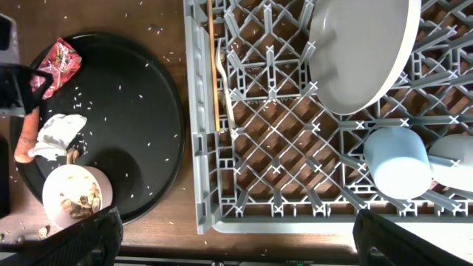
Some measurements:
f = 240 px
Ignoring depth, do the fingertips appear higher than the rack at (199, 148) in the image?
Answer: no
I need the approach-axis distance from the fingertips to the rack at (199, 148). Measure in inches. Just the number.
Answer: 9.1
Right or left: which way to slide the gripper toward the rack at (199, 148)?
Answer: left
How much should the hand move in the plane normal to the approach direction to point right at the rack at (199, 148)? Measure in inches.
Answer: left: 2.0 and down: 3.6
